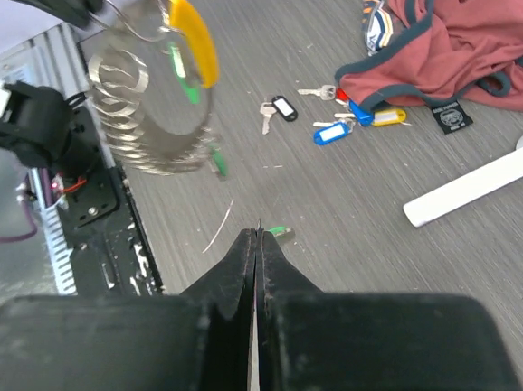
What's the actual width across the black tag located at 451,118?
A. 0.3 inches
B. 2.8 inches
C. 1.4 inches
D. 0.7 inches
C. 1.4 inches
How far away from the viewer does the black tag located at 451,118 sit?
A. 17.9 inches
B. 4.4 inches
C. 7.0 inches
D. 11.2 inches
A. 17.9 inches
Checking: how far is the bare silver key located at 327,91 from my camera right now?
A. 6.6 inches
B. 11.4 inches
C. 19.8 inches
C. 19.8 inches
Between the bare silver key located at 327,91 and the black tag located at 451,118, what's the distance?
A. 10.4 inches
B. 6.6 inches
B. 6.6 inches
